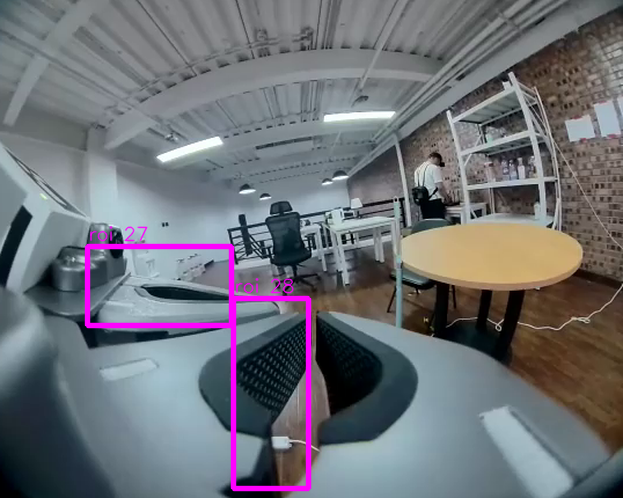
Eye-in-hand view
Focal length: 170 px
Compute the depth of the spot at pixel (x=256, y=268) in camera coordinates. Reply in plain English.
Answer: The spot at pixel (x=256, y=268) sits 3.96 m from the camera.
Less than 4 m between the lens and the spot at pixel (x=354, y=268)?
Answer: yes
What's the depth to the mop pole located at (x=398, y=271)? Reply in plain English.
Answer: Seen from the camera, the mop pole located at (x=398, y=271) lies at a depth of 0.76 m.
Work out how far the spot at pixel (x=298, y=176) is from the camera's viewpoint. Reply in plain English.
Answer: The image puts the spot at pixel (x=298, y=176) at a depth of 5.46 m.
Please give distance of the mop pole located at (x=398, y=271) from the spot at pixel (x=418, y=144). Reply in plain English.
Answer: The distance separating the mop pole located at (x=398, y=271) and the spot at pixel (x=418, y=144) is roughly 3.65 m.
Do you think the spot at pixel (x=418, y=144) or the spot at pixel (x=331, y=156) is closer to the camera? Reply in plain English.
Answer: Of the spot at pixel (x=418, y=144) and the spot at pixel (x=331, y=156), the shallower in depth is the spot at pixel (x=418, y=144).
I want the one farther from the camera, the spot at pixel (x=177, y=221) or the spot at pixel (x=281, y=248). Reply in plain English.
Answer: Comparing how far the spot at pixel (x=177, y=221) and the spot at pixel (x=281, y=248) are from the camera, the farther is the spot at pixel (x=177, y=221).
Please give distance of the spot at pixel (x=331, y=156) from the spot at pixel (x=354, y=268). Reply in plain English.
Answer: The estimated distance from the spot at pixel (x=354, y=268) to the spot at pixel (x=331, y=156) is 3.82 m.
